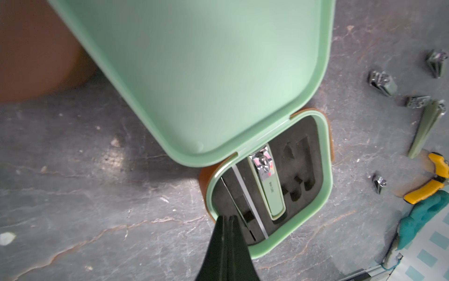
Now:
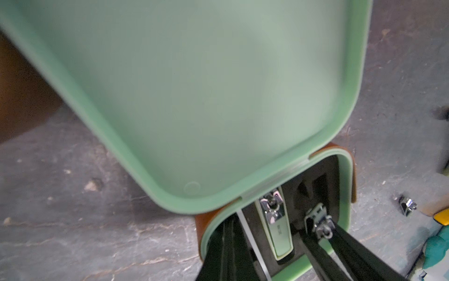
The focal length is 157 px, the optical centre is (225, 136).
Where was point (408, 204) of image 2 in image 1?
[379, 181]
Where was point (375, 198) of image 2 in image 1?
[352, 175]
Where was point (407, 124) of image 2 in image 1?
[373, 107]
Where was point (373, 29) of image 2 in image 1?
[340, 25]
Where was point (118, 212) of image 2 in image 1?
[136, 169]
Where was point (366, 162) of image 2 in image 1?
[341, 139]
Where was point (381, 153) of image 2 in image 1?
[353, 132]
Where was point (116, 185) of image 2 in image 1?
[135, 143]
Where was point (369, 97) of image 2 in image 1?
[340, 82]
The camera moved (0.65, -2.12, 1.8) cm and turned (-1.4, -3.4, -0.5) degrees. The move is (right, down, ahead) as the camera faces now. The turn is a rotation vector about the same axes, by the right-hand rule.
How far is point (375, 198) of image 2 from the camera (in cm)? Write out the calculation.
In image 1: (352, 175)
Lens distortion: small
With the camera's turn undone = (352, 175) rotated by (1.4, 3.4, 0.5) degrees = (367, 174)
Shift in y = 174 - 198 = -24 px
Pixels from centre = 174 - 136 = 38 px
Depth = (focal length * move down - pixels from centre * move ahead) / shift = (157 * (-2.12) - 38 * 1.8) / (-24) = (-332.84 - 68.4) / (-24) = -401.24 / (-24) = 16.7 cm
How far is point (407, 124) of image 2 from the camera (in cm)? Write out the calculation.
In image 1: (373, 107)
Lens distortion: small
With the camera's turn undone = (373, 107) rotated by (1.4, 3.4, 0.5) degrees = (393, 103)
Shift in y = 103 - 124 = -21 px
Pixels from centre = 103 - 136 = -33 px
Depth = (focal length * move down - pixels from centre * move ahead) / shift = (157 * (-2.12) - (-33) * 1.8) / (-21) = (-332.84 - (-59.4)) / (-21) = -273.44 / (-21) = 13.0 cm
